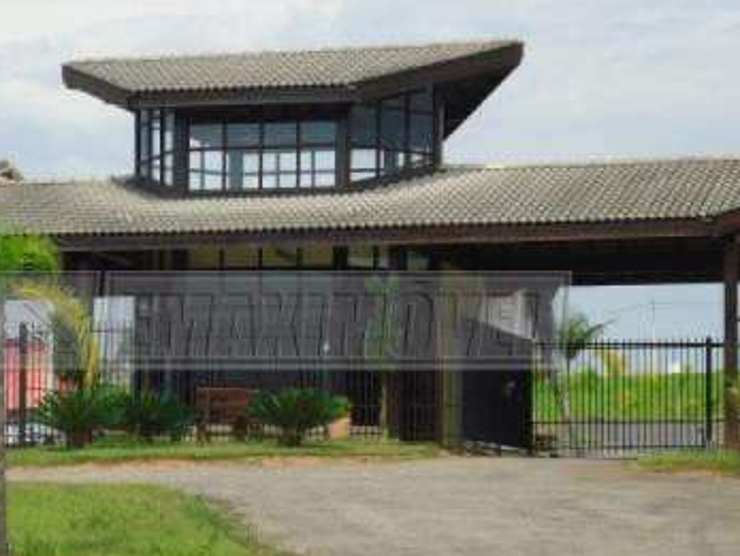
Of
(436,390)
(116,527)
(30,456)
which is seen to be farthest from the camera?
(436,390)

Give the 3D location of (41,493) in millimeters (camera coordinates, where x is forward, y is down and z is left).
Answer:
(18321, 2399, 3658)

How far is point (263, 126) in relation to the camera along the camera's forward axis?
32281mm

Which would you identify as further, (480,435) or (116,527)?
(480,435)

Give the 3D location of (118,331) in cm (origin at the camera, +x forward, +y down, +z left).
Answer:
(3072, 99, 467)

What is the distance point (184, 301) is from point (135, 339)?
3.85 feet

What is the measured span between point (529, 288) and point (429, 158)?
3.34 m

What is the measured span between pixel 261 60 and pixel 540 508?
56.7 feet

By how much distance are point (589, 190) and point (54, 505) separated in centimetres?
1451

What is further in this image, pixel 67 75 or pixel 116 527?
pixel 67 75

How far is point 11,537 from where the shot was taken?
1436 cm

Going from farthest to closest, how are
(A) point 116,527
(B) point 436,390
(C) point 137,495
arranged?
(B) point 436,390, (C) point 137,495, (A) point 116,527

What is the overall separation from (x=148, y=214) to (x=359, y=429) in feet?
17.9

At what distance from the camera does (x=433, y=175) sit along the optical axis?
107 feet

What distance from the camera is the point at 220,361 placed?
1211 inches

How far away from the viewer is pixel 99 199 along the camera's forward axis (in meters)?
31.6

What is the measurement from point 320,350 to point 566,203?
17.2 ft

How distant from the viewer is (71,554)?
44.3 feet

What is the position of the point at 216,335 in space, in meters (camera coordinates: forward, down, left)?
(30.61, 1.06, 2.83)

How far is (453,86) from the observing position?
33.9 metres

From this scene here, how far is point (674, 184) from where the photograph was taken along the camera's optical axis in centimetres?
2875

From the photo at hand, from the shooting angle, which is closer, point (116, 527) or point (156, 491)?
point (116, 527)

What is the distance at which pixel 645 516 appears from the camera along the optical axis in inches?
680
